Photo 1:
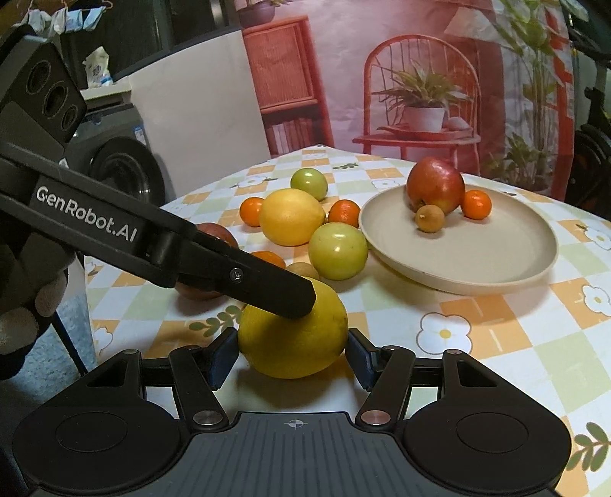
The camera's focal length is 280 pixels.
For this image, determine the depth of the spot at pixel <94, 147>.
82.5 cm
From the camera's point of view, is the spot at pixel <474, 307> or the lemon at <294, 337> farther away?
the spot at pixel <474, 307>
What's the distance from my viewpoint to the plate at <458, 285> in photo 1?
16.4 cm
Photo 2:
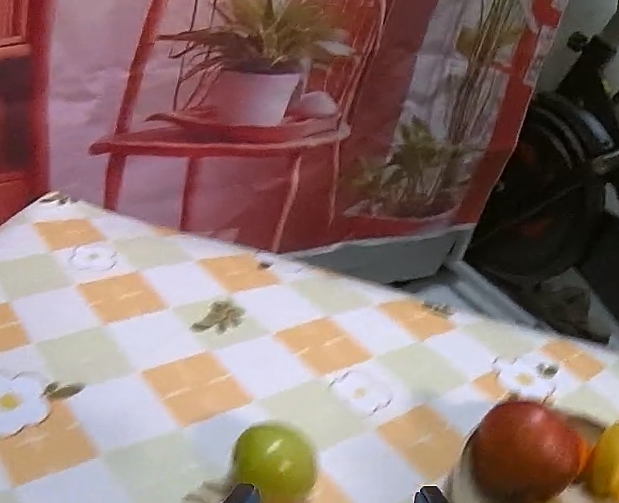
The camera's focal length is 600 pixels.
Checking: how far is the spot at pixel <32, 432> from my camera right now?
31.6 cm
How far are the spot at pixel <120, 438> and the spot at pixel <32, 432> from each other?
5.5 cm
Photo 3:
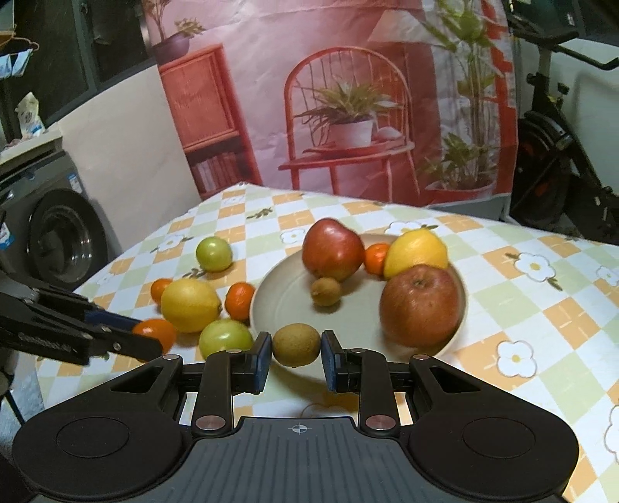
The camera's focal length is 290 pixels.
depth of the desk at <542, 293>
21.6 cm
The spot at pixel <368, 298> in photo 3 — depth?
26.9 cm
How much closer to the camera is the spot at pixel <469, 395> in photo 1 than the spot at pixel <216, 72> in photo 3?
60.7 cm
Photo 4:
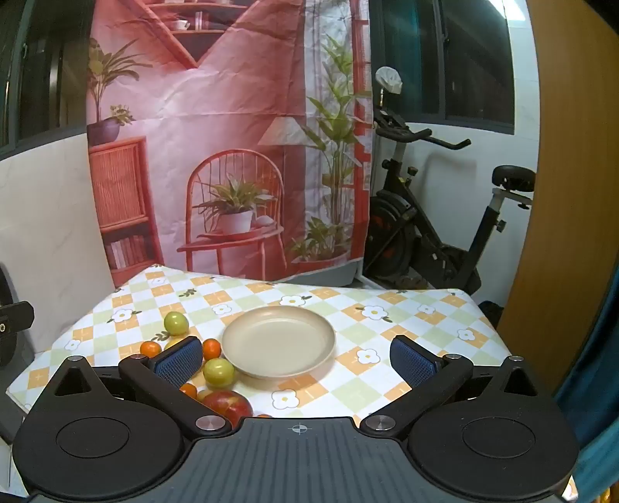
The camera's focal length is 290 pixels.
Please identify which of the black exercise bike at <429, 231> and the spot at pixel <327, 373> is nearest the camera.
the spot at pixel <327, 373>
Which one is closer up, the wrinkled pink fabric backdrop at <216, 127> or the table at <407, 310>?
the table
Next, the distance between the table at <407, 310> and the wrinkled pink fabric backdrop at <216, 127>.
87.3 cm
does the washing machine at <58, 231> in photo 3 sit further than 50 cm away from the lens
yes
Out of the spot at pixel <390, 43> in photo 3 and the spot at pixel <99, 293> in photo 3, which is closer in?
the spot at pixel <99, 293> in photo 3
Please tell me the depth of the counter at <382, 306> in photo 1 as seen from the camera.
19.7 cm
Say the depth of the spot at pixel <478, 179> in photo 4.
121.7 cm
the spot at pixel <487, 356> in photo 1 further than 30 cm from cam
no
